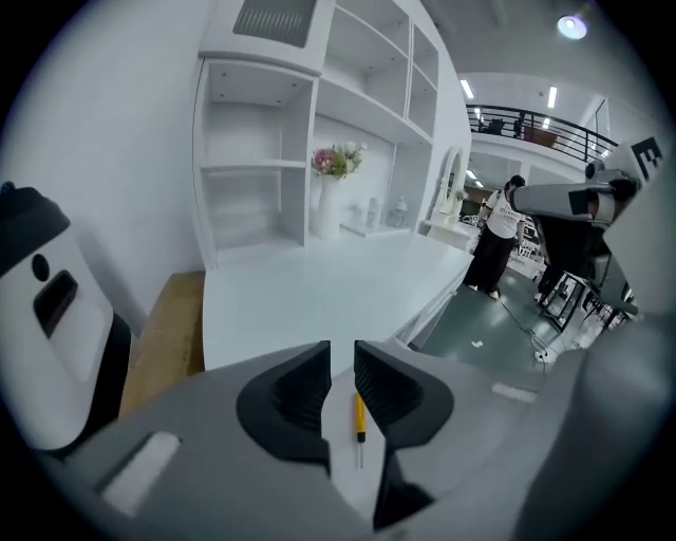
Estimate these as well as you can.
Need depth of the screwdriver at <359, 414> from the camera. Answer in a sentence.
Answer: In this image, the depth of the screwdriver at <359, 414> is roughly 26.1 cm.
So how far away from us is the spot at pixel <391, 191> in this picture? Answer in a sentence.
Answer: The z-distance from the camera to the spot at pixel <391, 191> is 89.4 cm.
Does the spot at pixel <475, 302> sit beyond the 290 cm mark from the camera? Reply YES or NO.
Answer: NO
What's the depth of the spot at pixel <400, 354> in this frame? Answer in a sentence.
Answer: The estimated depth of the spot at pixel <400, 354> from the camera is 7.3 cm.
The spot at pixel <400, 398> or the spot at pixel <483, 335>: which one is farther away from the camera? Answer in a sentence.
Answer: Of the spot at pixel <400, 398> and the spot at pixel <483, 335>, the more distant from the viewpoint is the spot at pixel <483, 335>.
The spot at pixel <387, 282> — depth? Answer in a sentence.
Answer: The picture puts the spot at pixel <387, 282> at a depth of 37.4 cm.
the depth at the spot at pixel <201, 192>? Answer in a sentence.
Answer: In this image, the depth of the spot at pixel <201, 192> is roughly 26.3 cm.
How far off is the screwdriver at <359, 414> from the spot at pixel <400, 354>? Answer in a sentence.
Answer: The Euclidean distance from the spot at pixel <400, 354> to the screwdriver at <359, 414> measures 32.4 cm.
